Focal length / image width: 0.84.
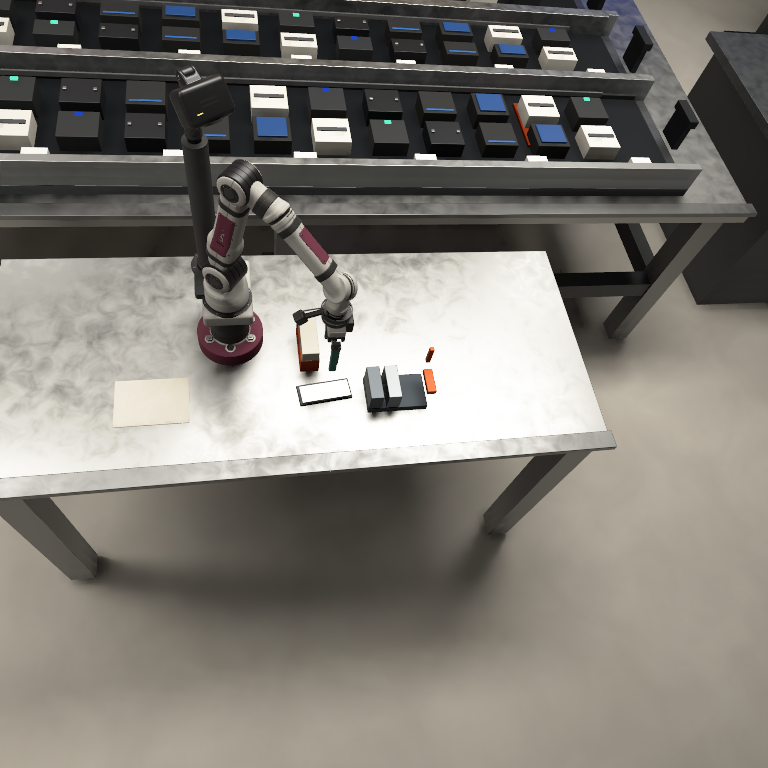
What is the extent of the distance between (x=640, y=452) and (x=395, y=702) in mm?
1443

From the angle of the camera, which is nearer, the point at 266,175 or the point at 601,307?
the point at 266,175

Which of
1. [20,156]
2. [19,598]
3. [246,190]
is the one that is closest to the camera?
[246,190]

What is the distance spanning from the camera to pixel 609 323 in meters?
3.047

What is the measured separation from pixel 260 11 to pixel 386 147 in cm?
81.3

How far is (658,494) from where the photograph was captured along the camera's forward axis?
8.832ft

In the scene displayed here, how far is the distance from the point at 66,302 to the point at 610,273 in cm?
205.6

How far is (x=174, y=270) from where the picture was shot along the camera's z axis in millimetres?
1843

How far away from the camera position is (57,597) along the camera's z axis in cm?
215.8

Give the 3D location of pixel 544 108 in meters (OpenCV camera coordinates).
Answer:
(0.562, -0.965, 2.284)

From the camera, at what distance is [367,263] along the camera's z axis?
1.962 meters

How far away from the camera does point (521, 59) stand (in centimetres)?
243.7

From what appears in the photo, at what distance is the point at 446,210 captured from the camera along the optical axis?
2.098 m

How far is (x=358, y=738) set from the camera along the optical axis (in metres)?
2.088

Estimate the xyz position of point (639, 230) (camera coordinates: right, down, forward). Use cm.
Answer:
(112.6, -67.7, 287.5)

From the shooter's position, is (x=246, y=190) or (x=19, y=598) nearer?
(x=246, y=190)

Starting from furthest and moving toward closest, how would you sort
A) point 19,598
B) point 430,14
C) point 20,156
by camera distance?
point 430,14 → point 19,598 → point 20,156

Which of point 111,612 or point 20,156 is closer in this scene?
point 20,156

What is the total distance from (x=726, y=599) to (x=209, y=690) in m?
1.930

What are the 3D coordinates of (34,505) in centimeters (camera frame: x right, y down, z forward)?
(-87.2, 30.3, 162.8)

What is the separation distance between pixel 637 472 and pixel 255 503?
157.0 cm

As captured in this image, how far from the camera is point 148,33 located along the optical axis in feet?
7.408

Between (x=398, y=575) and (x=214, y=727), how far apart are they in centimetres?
76.8
